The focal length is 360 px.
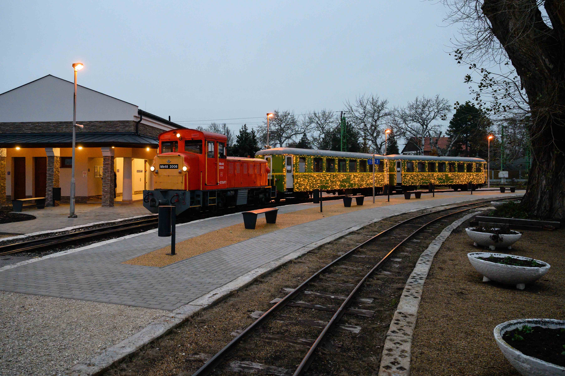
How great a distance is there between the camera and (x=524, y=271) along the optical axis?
6.14 metres

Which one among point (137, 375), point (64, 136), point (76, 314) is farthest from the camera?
point (64, 136)

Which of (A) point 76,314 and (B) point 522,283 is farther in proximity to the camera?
(B) point 522,283

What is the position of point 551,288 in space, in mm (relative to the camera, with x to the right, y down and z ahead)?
(4768, 1772, 6398)

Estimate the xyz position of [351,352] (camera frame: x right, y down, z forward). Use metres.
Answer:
(0.79, 1.90, 4.16)

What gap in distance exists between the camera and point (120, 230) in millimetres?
12070

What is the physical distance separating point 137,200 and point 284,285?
1972cm

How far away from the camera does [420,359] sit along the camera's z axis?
12.7 ft

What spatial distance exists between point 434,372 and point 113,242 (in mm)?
8973

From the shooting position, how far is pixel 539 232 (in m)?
11.9

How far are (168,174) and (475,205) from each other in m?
18.5

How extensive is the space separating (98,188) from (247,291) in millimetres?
20573

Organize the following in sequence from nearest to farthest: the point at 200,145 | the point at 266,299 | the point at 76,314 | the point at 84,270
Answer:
the point at 76,314, the point at 266,299, the point at 84,270, the point at 200,145

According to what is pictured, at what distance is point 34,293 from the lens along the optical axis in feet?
19.0

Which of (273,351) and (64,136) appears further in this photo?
(64,136)

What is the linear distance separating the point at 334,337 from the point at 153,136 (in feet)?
74.2

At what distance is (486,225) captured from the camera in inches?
411

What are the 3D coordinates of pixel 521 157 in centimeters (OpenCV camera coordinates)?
(1048, -134, 1581)

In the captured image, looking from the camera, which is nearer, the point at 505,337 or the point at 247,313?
the point at 505,337

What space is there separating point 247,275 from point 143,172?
21.0 m

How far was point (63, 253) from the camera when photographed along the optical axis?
8.71 meters

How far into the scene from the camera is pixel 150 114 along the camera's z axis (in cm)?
2391

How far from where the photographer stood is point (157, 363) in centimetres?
378
